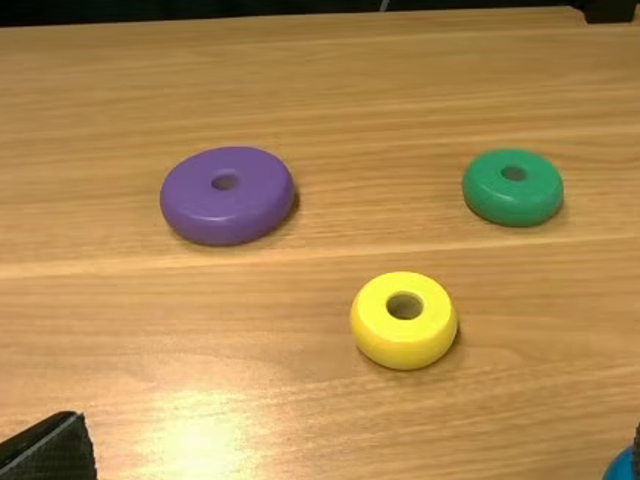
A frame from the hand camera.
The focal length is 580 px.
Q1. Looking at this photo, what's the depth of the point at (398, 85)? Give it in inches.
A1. Around 18.0 inches

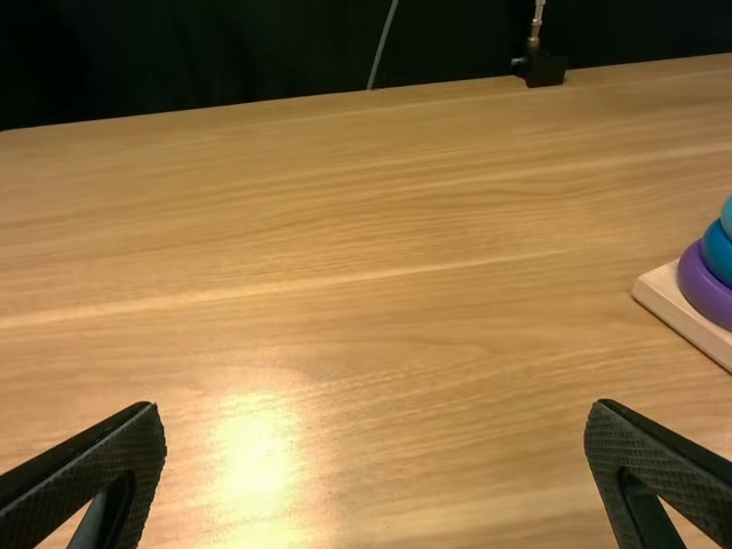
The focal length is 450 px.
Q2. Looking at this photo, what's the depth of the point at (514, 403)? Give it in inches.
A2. Around 9.2 inches

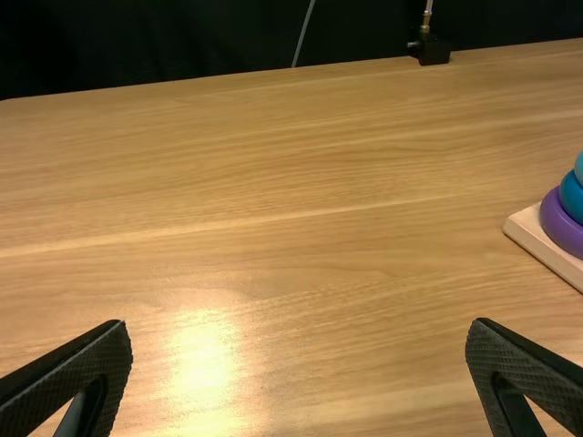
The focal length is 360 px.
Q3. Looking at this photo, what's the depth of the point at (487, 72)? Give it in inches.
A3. Around 20.5 inches

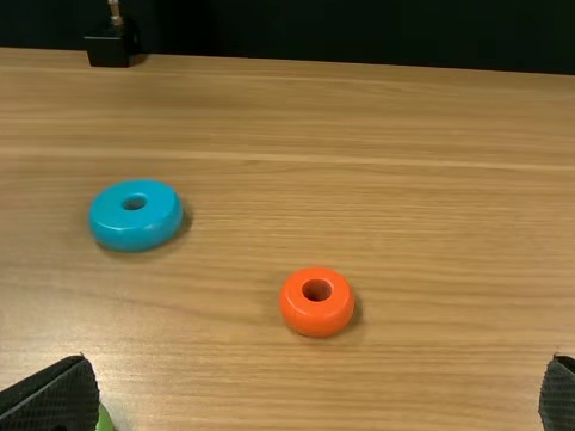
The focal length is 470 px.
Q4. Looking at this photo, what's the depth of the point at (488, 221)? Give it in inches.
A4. Around 13.8 inches

